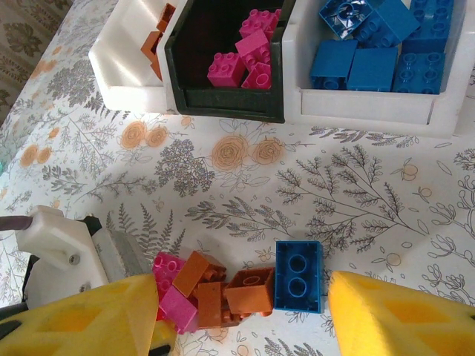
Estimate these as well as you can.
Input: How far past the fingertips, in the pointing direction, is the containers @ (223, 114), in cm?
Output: 21.1 centimeters
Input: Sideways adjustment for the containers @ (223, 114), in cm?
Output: 1.6 centimeters to the left
